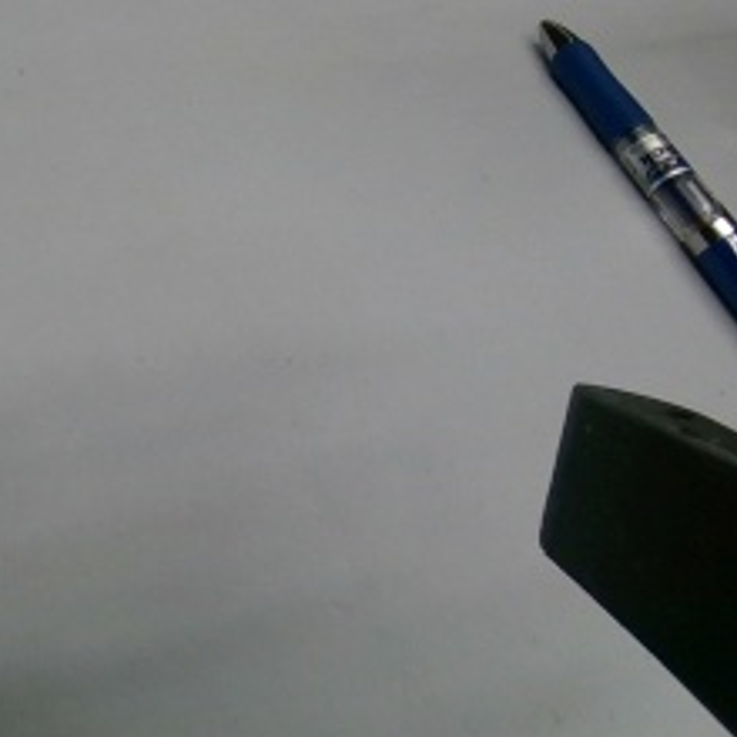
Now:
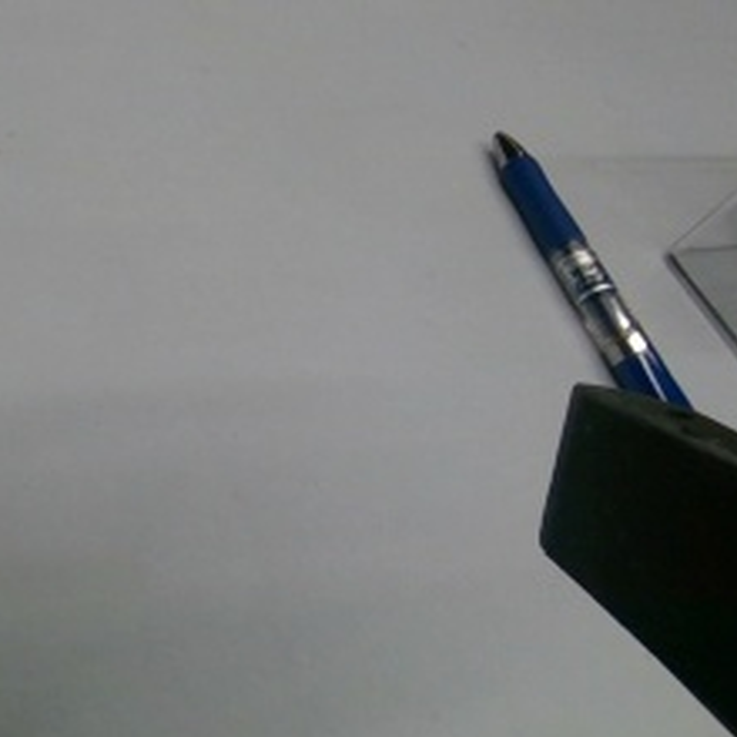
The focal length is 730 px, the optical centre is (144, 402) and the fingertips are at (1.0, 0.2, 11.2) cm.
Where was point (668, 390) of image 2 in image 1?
out of view
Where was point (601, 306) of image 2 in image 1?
[678, 192]
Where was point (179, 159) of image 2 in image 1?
[200, 82]
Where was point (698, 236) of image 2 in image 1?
out of view
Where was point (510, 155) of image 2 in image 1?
[560, 44]
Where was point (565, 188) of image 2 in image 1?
[625, 70]
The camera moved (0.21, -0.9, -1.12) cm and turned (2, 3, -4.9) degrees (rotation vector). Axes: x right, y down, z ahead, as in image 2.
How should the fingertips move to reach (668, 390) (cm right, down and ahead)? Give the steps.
Match in image 1: out of view, so can't triangulate
Estimated depth ≈ 20.3 cm
Right of the camera = (x - centre x) * depth / focal length = (668 - 144) * 20.3 / 730 = 14.6 cm
Down from the camera = (y - centre y) * depth / focal length = (390 - 402) * 20.3 / 730 = -0.3 cm
Offset = (right, down, depth) - fingertips = (14.6, -0.3, 20.3) - (1.0, 0.2, 11.2) = (13.6, -0.5, 9.1) cm
If I closed now, would that point be between the fingertips? no
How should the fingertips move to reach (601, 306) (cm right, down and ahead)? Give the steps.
Match in image 1: (678, 192)
Lens distortion: small
Corrected for the turn = (678, 192) rotated by (-2, -3, 4.9) degrees = (631, 269)
Shift in y = 269 - 306 = -37 px
Pixels from centre = 269 - 402 = -133 px
Depth = (focal length * move down - pixels from centre * move ahead) / shift = (730 * (-0.9) - (-133) * (-1.12)) / (-37) = (-657 - 148.96) / (-37) = -805.96 / (-37) = 21.8 cm
Right of the camera ≈ 13.8 cm
Down from the camera ≈ -2.9 cm
Offset = (right, down, depth) - fingertips = (13.8, -2.9, 21.8) - (1.0, 0.2, 11.2) = (12.8, -3.1, 10.6) cm
If I closed now, would that point be between the fingertips? no
